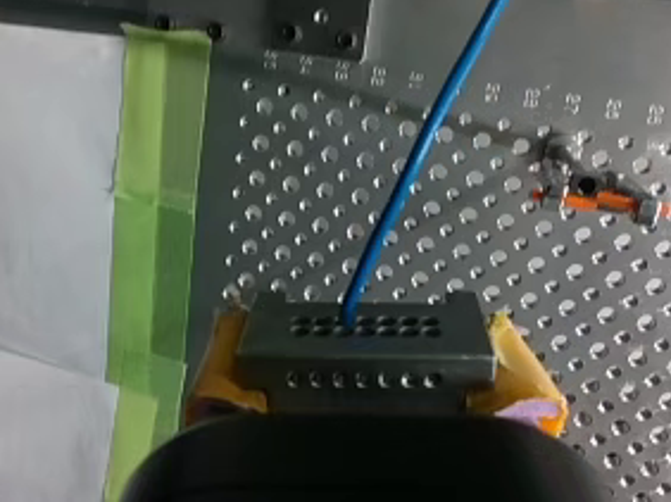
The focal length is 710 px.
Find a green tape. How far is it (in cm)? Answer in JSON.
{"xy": [165, 55], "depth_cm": 39.8}
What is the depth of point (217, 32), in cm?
39.0
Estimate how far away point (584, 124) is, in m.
0.364
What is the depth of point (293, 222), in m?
0.405
